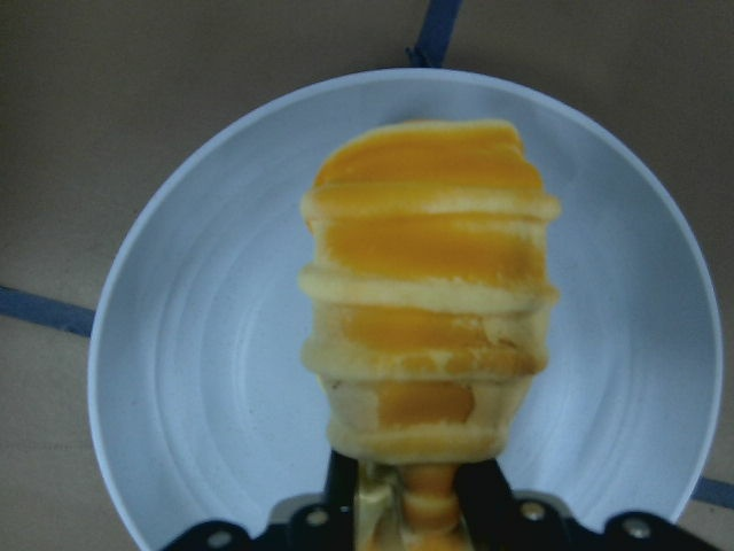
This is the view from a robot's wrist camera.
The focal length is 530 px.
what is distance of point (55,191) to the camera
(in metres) Close to 0.178 metres.
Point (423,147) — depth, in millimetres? Maybe 122 millimetres.
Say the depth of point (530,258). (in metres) Looks like 0.119 metres.
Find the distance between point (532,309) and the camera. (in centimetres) 11.8 centimetres from the camera.
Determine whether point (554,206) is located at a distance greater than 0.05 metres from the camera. Yes
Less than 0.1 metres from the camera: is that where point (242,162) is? No
